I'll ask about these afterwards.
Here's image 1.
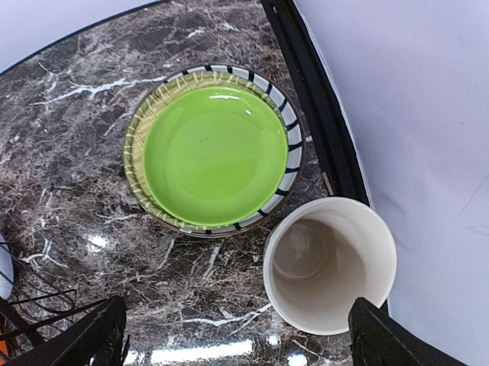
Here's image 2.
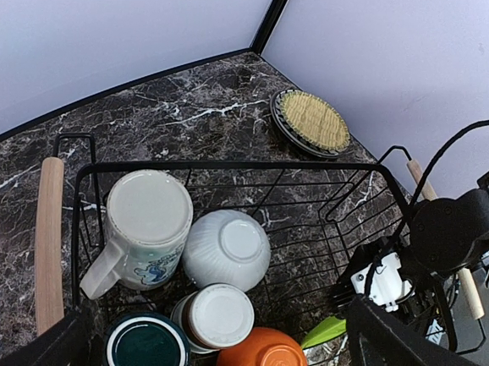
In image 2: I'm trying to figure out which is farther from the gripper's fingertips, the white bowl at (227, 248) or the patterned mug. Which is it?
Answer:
The white bowl
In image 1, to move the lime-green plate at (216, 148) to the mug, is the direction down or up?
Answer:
Down
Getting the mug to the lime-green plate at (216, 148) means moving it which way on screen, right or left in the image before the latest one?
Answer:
Left
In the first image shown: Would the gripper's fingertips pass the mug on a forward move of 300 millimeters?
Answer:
Yes
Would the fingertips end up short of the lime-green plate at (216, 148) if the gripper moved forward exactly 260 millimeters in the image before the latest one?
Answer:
No
